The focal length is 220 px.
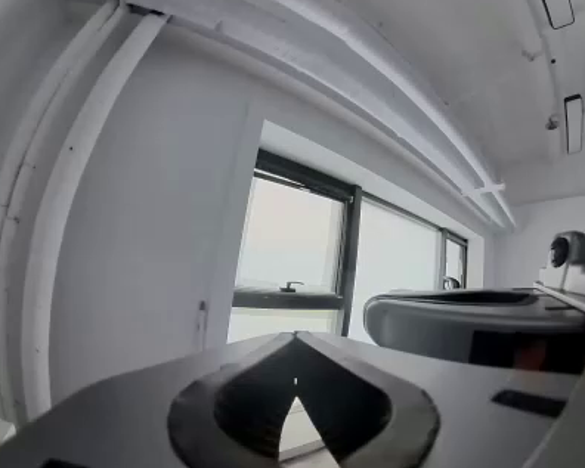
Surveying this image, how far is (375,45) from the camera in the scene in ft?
2.352

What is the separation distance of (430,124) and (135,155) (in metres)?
1.642

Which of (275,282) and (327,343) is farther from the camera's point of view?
(275,282)

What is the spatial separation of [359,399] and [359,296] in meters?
1.848

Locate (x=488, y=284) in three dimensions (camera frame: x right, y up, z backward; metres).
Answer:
(3.014, -0.821, -2.793)

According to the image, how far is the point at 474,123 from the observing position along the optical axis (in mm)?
1312

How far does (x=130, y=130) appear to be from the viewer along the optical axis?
0.713 meters

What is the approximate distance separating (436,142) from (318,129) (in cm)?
86.8

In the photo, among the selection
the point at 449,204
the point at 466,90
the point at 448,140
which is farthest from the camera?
the point at 449,204

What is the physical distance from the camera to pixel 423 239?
2409mm

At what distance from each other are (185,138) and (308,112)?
69.3 cm

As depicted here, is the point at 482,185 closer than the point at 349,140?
No

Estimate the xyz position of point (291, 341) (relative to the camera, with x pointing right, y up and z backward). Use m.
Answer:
(0.000, -0.051, -0.100)

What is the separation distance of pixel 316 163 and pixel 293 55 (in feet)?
2.339

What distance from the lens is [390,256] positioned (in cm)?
204.4

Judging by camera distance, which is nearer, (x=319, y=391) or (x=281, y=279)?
(x=319, y=391)

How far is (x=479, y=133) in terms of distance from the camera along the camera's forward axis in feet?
4.598

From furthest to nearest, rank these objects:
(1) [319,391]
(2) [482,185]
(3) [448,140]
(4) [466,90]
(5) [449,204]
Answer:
(5) [449,204] > (2) [482,185] > (3) [448,140] > (4) [466,90] > (1) [319,391]

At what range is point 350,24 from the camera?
0.641 m

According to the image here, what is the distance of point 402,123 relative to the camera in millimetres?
1131

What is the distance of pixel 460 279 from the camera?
2.897 m

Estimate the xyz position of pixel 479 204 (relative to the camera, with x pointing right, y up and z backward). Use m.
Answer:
(2.147, 0.307, -2.121)

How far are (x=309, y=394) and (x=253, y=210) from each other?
1.310 m
